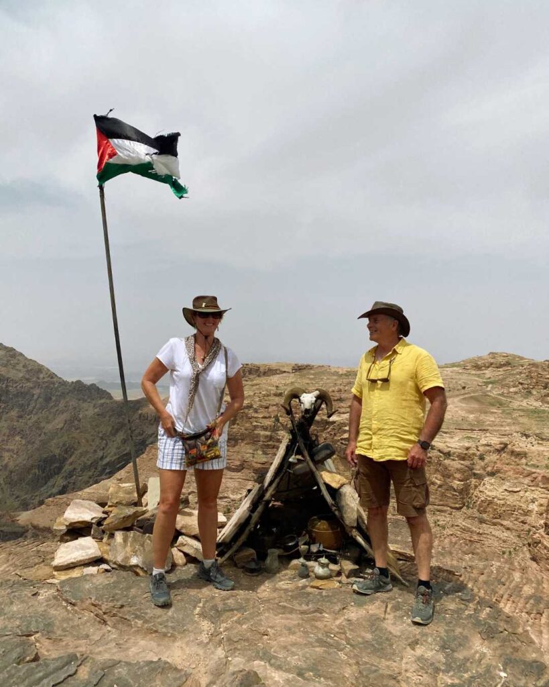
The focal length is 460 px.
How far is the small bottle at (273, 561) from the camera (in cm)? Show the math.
Edges: (272, 548), (272, 573)
True size ≈ 29.0 cm
Size in the image = 573 − 548 = 25 px
Distance = focal length × true size / size in the image = 460 × 29.0 / 25 = 533.6 cm
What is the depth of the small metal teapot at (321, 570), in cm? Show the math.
Edges: (322, 557), (322, 579)
True size ≈ 24.1 cm
Size in the image = 579 − 557 = 22 px
Distance = focal length × true size / size in the image = 460 × 24.1 / 22 = 503.9 cm
